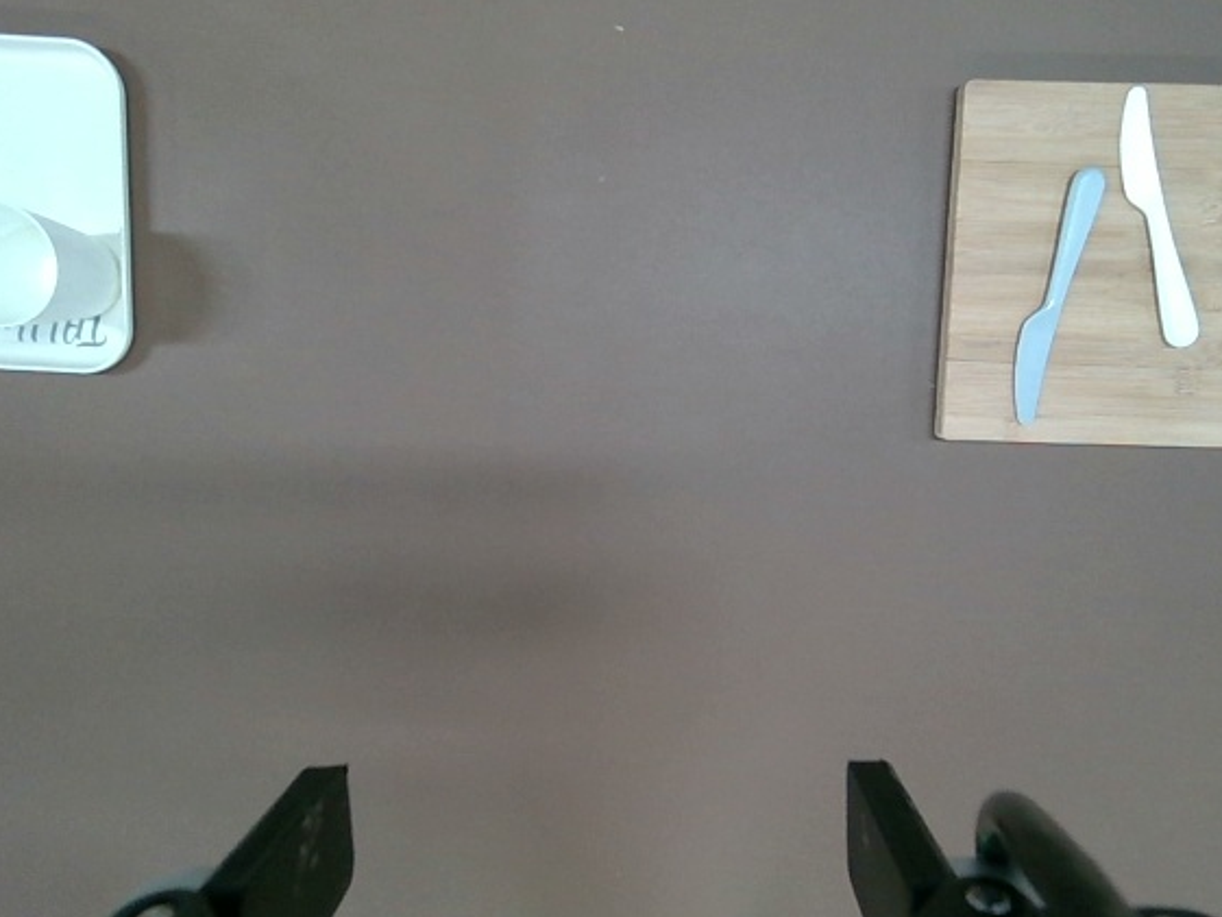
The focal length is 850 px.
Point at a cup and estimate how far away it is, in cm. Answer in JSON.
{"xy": [27, 269], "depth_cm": 56.4}
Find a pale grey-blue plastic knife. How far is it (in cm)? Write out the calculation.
Pixel: (1088, 184)
Endpoints: (1015, 415), (1090, 169)
Apparent span = √((1090 − 1015)² + (415 − 169)²) = 257 px
Real span ≈ 17.2 cm
Distance = focal length × real span ÷ apparent span = 850 × 17.2 ÷ 257 = 56.9 cm
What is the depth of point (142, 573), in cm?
61.3
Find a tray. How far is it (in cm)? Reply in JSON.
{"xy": [35, 101], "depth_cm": 56.5}
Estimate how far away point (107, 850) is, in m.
0.641
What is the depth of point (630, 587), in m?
0.613
